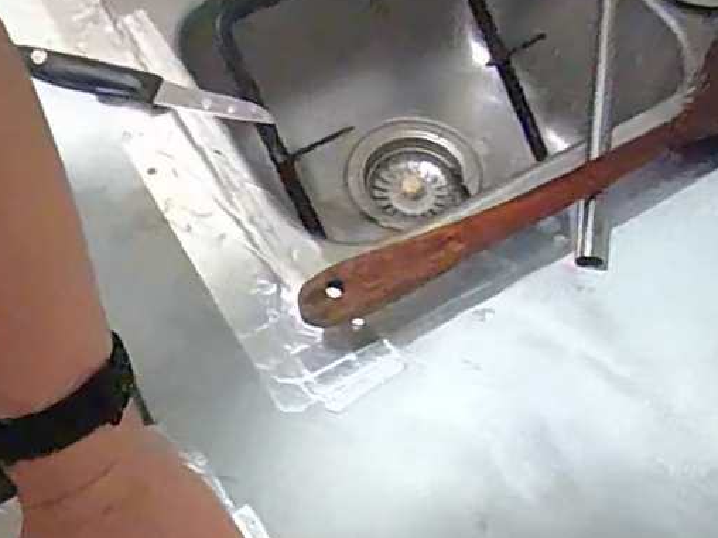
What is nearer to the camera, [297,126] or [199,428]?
[199,428]

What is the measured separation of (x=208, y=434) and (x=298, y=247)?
0.113m

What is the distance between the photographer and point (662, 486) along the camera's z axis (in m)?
0.391

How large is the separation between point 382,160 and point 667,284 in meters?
0.285

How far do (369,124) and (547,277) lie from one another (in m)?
0.266

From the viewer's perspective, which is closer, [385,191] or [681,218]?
[681,218]

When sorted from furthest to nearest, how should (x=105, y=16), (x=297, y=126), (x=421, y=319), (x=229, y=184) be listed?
(x=297, y=126)
(x=105, y=16)
(x=229, y=184)
(x=421, y=319)

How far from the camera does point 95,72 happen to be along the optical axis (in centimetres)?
50.7

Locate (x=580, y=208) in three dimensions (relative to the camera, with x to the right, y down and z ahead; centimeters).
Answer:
(12.6, -3.4, 44.9)

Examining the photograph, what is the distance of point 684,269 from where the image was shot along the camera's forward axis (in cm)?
45.3

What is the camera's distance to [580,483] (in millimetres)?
391

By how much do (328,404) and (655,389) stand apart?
174mm

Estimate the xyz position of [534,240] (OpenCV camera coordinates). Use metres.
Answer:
(0.103, -0.016, 0.461)

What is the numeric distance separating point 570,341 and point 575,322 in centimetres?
1.2

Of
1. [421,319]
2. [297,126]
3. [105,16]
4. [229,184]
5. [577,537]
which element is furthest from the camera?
[297,126]

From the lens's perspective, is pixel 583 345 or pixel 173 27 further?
pixel 173 27

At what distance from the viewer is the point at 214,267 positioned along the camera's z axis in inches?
17.66

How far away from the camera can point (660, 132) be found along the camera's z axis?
0.469m

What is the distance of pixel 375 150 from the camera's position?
2.166 feet

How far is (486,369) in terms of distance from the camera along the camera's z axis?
0.419 m

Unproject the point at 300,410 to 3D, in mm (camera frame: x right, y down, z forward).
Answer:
(-31, 74, 409)

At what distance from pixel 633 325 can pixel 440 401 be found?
4.72 inches

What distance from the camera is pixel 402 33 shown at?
0.626 m
